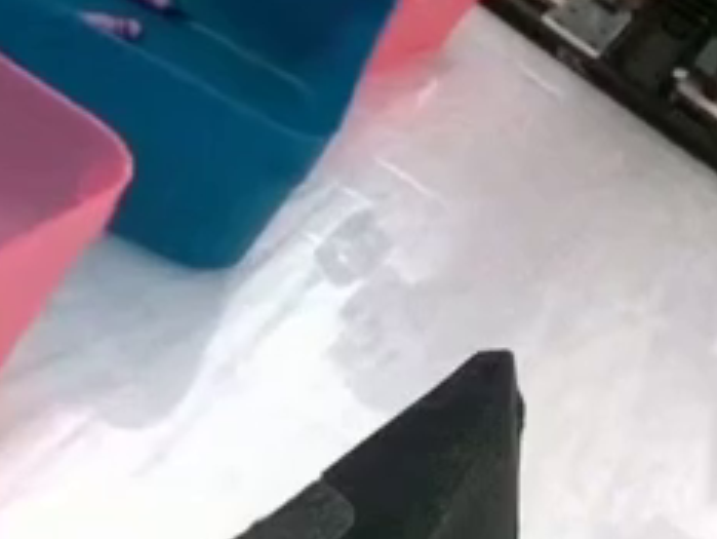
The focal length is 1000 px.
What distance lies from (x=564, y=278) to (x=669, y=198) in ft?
0.720

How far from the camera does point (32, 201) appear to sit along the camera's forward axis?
0.991 feet

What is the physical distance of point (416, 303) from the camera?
1.338 feet

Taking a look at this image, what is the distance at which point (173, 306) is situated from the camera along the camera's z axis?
0.336 metres

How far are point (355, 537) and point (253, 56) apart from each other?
1.500 ft

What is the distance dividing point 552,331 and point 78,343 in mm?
217

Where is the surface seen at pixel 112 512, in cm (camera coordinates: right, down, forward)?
(-5.9, 6.0, 26.5)

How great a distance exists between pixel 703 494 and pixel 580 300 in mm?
119

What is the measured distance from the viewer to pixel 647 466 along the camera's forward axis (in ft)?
1.307

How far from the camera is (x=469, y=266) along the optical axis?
45.3 centimetres

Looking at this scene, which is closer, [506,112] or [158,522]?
[158,522]

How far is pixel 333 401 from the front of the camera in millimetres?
337

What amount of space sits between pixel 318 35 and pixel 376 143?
0.195 feet

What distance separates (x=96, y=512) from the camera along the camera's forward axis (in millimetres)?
263

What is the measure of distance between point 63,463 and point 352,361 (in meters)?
0.114

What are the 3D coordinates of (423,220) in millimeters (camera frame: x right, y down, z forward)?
(31, -23, 465)

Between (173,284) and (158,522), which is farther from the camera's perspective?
(173,284)

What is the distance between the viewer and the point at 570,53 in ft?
2.512

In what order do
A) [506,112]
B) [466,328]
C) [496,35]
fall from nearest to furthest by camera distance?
1. [466,328]
2. [506,112]
3. [496,35]

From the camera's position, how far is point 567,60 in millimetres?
769

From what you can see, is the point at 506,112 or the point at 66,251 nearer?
the point at 66,251

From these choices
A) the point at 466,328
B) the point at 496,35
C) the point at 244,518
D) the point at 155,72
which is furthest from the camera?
the point at 496,35

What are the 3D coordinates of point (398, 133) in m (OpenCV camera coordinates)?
(0.022, -0.071, 0.524)
